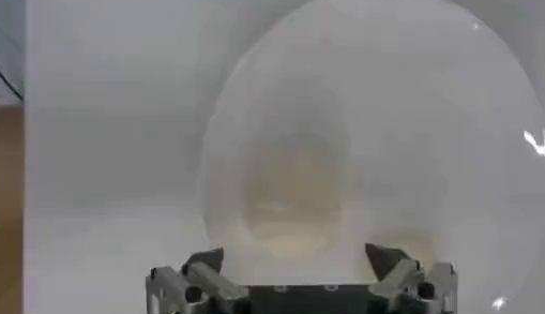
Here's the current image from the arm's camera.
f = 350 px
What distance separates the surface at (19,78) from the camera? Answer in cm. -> That's 71.2 centimetres.
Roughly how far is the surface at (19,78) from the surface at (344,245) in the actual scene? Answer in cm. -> Best guess: 74.3 centimetres.
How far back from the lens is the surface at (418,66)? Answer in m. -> About 0.297 metres from the camera.
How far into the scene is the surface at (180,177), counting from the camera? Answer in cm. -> Roughly 27.6 centimetres from the viewpoint.
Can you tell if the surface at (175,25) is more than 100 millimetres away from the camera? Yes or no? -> yes
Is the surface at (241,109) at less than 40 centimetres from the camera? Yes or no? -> yes
